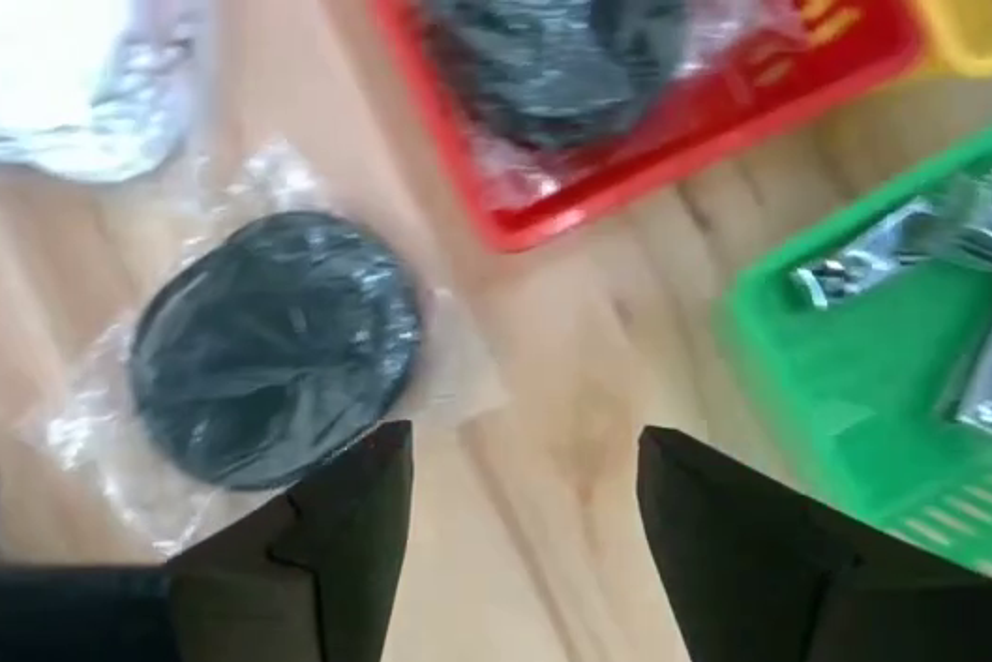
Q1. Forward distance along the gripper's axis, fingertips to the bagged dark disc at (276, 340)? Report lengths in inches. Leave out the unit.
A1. 3.3

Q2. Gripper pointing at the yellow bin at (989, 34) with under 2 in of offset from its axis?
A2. no

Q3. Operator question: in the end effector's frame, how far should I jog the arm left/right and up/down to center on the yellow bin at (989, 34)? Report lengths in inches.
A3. 4.5 to the right, 2.9 up

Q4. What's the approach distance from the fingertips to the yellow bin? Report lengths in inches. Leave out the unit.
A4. 2.6

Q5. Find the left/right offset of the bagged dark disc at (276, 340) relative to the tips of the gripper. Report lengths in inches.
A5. 2.8 to the left

